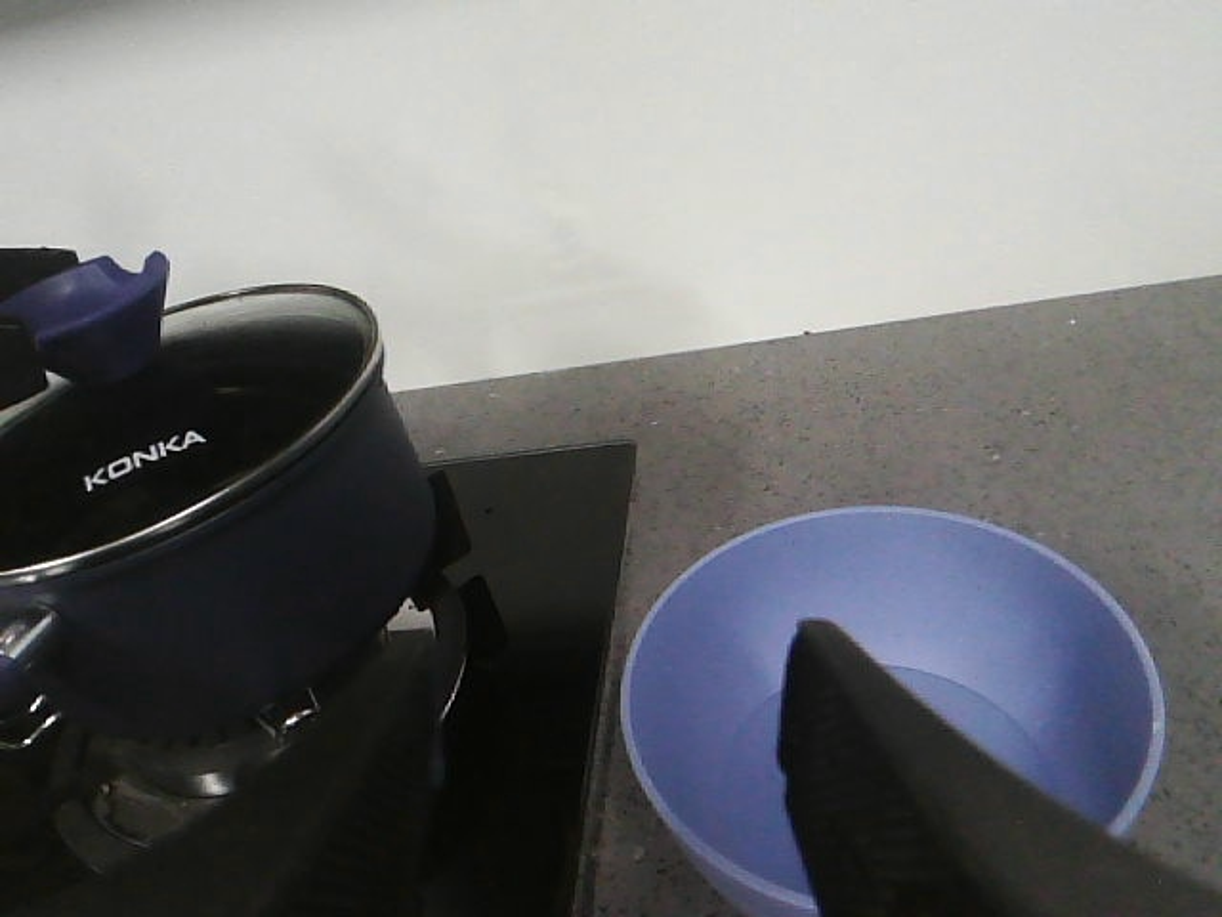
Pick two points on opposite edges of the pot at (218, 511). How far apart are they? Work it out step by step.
Actual size ≈ 13.0 cm
Opposite edges: (149, 363), (259, 707)
Apparent size = √((259 - 149)² + (707 - 363)²) = 361 px
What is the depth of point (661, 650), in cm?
32.4
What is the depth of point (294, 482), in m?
0.296
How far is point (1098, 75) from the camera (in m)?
0.510
